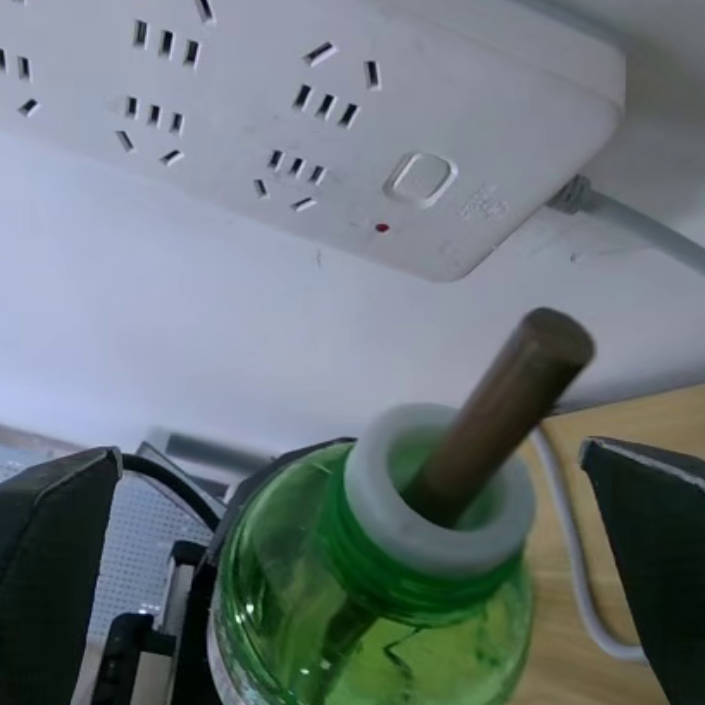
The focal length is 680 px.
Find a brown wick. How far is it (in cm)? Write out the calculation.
Location: (502, 414)
Endpoints: (423, 516), (571, 319)
Size in pixels = sqrt((571 - 423)**2 + (516 - 319)**2) = 246 px
Actual size ~ 2.7 cm
Depth = focal length * actual size / size in pixels = 680 * 2.7 / 246 = 7.5 cm
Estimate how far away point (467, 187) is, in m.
0.19
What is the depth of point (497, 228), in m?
0.21
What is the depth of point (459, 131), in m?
0.17
